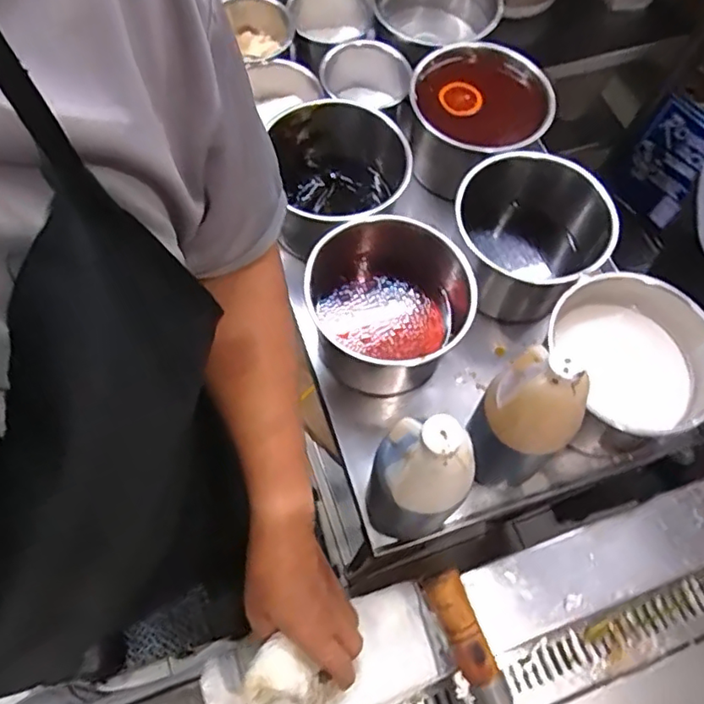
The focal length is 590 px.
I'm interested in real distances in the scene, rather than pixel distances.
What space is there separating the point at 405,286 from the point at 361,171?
0.600 ft

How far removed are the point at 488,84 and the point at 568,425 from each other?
1.497 feet

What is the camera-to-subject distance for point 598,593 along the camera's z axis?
574 mm

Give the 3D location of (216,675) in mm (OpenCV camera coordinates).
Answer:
(-121, 289, 522)

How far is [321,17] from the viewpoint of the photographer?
803 mm

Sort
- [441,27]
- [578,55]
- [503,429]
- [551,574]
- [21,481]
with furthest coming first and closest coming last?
[578,55]
[441,27]
[551,574]
[503,429]
[21,481]

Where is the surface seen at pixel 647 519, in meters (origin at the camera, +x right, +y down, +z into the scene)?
(0.311, 0.176, 0.615)

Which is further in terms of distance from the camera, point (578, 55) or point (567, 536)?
point (578, 55)

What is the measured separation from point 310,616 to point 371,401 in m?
0.271

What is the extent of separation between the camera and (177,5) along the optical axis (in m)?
0.264

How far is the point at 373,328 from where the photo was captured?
66.7 centimetres

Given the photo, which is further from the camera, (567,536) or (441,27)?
(441,27)

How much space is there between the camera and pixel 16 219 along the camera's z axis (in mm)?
222

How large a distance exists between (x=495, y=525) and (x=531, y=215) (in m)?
0.864

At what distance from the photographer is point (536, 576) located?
1.940ft

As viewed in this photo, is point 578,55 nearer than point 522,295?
No

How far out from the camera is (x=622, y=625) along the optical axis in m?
0.621

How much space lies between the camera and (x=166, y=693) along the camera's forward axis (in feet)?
1.698

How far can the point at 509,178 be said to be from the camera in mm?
670

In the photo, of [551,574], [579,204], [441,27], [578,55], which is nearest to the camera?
[551,574]

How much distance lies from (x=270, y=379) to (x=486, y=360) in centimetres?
32.8

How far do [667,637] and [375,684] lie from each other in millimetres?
323

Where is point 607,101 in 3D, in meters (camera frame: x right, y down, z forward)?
(0.706, -0.694, 1.620)
